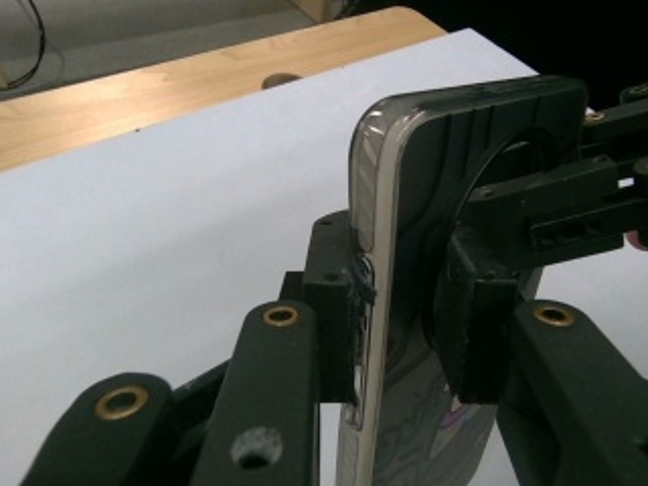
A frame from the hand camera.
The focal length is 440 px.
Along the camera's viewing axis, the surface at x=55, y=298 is twenty-five centimetres out.
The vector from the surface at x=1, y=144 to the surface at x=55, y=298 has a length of seventeen centimetres.
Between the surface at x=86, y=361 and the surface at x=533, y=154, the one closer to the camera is the surface at x=533, y=154.
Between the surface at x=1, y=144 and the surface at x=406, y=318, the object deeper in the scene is the surface at x=1, y=144.
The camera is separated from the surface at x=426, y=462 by thirteen centimetres.
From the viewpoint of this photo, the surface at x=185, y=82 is forty-one centimetres away.
